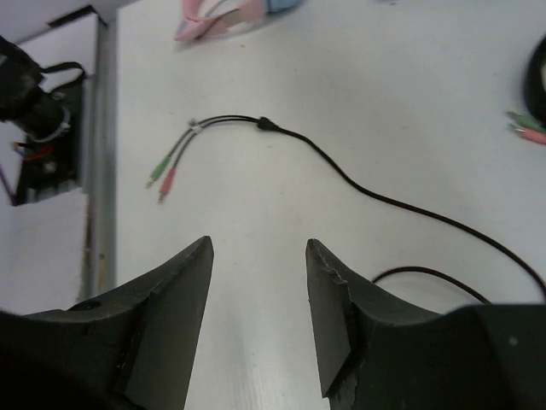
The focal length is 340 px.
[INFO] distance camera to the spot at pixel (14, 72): 40 centimeters
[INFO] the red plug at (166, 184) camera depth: 40 centimeters
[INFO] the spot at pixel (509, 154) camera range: 32 centimeters
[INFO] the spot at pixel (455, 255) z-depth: 29 centimeters
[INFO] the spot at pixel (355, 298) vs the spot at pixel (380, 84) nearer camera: the spot at pixel (355, 298)
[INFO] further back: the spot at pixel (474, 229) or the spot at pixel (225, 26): the spot at pixel (225, 26)
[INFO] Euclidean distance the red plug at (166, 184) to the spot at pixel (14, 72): 23 centimeters
